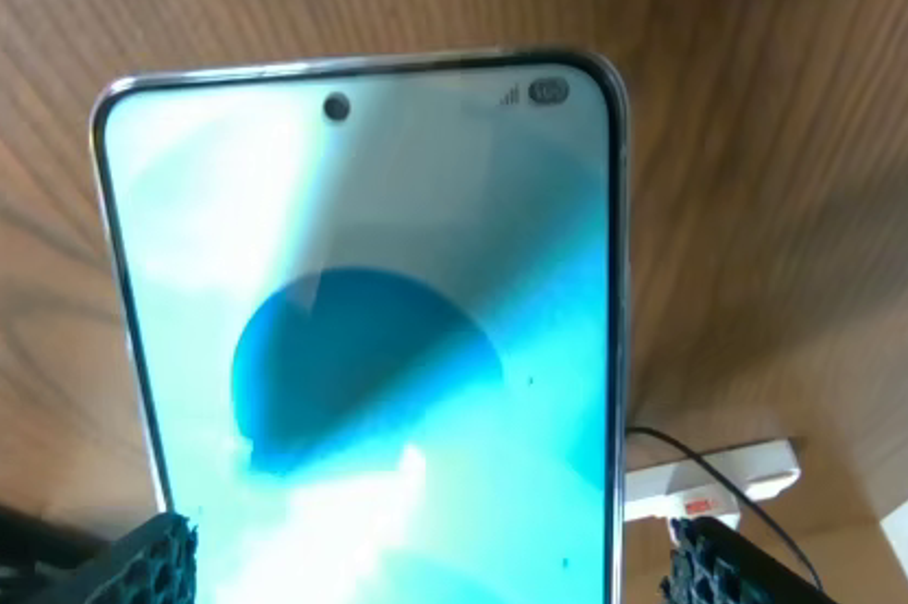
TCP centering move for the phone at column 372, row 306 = left by 0.7 cm / up by 3.1 cm
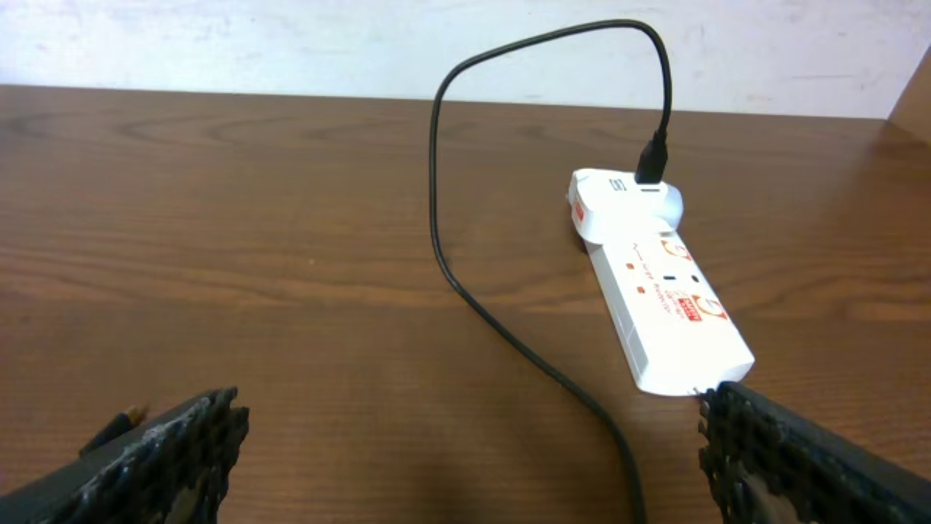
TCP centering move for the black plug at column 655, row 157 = right by 12.4 cm / up by 0.5 cm
